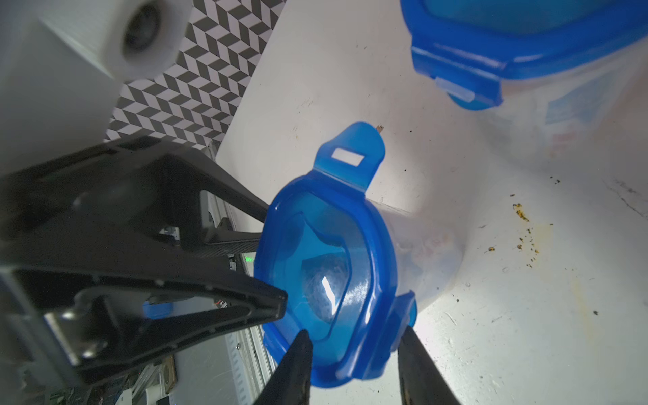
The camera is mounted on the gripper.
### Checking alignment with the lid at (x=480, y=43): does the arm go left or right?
Right

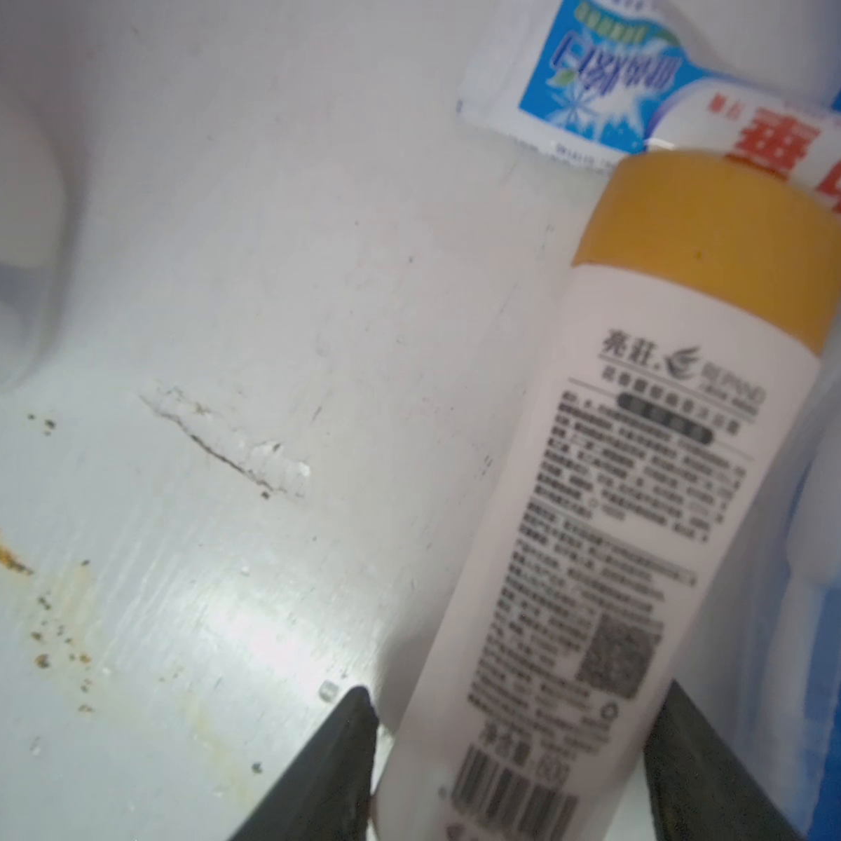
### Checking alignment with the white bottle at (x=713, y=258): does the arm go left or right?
Right

